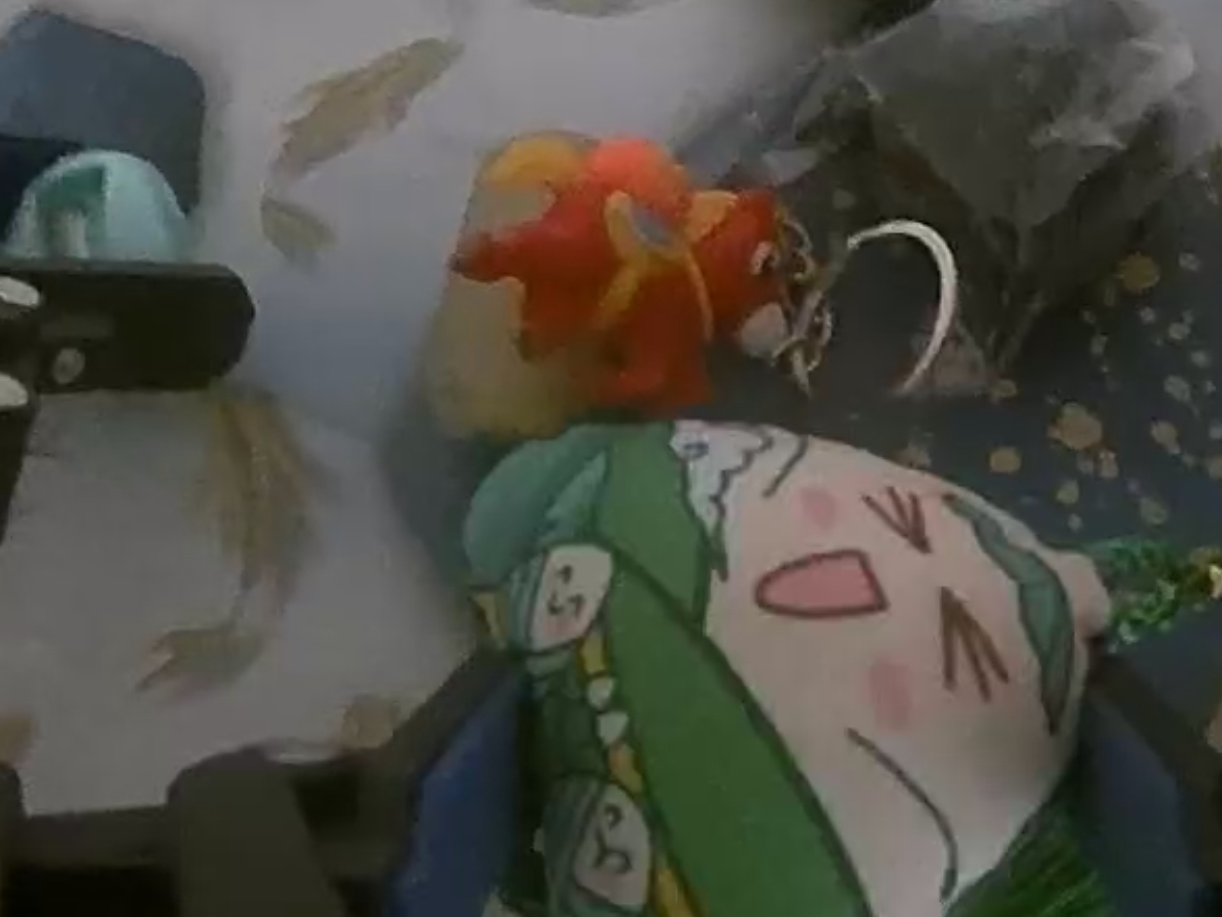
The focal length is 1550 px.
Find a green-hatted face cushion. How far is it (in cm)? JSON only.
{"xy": [801, 666], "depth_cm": 13.0}
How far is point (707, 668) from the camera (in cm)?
13.1
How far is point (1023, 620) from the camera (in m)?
0.137
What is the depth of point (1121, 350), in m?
0.226
